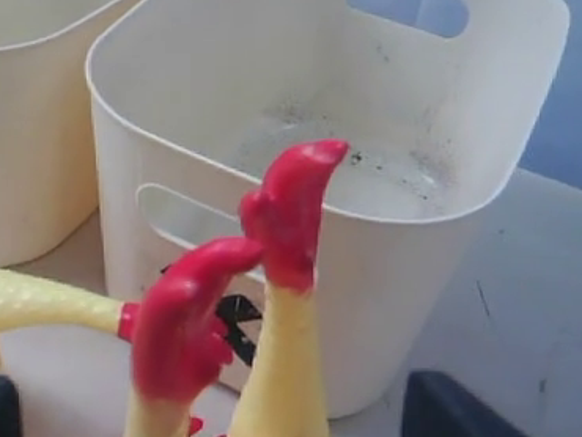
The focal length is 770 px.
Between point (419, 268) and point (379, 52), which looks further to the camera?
point (379, 52)

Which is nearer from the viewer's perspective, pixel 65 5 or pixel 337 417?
pixel 337 417

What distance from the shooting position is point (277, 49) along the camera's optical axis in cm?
50.4

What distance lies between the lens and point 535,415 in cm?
40.3

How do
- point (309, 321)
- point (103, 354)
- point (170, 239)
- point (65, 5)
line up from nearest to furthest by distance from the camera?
1. point (309, 321)
2. point (170, 239)
3. point (103, 354)
4. point (65, 5)

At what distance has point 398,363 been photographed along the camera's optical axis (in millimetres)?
363

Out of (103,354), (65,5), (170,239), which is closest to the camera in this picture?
(170,239)

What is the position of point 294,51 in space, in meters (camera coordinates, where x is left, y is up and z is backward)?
(-0.002, 0.110, -0.511)

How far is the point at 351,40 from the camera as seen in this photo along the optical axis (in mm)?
499

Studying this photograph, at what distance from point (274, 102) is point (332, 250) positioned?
264 mm

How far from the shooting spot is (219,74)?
454 mm

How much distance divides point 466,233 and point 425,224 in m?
0.029

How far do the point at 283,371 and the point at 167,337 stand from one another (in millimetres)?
76

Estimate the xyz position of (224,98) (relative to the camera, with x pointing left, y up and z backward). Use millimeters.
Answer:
(41, 74, -474)

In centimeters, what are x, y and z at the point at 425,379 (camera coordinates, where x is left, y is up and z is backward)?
(-1.9, -2.3, -11.3)

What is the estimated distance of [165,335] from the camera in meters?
0.139

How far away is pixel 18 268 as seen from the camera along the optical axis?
413 mm

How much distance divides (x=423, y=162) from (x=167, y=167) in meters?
0.264

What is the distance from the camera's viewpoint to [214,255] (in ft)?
0.457

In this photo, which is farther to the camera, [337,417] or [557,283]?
[557,283]

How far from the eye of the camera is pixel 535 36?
0.417 m

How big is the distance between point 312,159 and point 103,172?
6.94 inches

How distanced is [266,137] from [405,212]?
0.343 ft
